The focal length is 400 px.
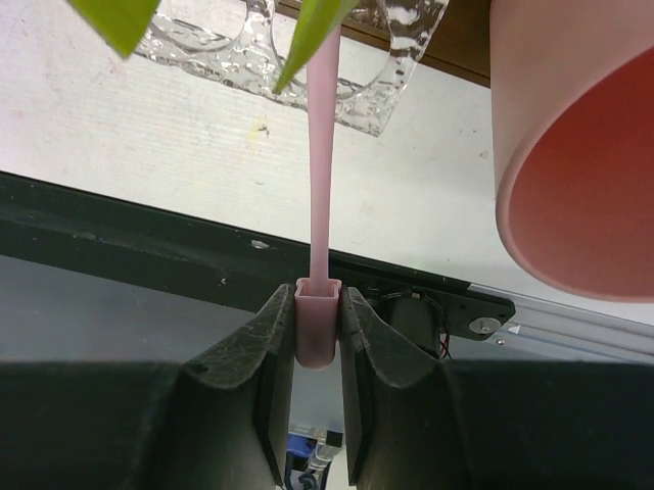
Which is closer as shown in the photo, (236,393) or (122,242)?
(236,393)

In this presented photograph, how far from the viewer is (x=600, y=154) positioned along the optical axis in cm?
14.9

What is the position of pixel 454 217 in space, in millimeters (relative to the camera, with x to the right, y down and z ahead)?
(100, -20, 312)

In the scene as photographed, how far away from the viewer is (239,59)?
0.131 metres

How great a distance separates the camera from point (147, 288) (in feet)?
1.483

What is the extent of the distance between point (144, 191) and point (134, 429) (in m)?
0.342

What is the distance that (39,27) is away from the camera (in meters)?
0.242

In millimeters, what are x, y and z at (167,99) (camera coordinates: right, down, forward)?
(-106, -96, 267)

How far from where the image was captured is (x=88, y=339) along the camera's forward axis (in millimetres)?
589

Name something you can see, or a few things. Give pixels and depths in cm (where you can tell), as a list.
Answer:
- toothpaste tube [312, 36]
- toothbrush [323, 153]
- pink cup [572, 133]: 15.9 cm

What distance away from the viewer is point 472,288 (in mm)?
375

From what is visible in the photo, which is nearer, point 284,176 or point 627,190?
point 627,190

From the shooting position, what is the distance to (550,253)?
11.8cm

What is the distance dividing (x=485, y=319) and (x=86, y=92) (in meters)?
0.376

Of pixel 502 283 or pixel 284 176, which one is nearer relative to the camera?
pixel 284 176

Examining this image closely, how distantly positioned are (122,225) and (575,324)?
1.474 ft

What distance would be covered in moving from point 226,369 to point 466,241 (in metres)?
0.290

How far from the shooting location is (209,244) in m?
0.378
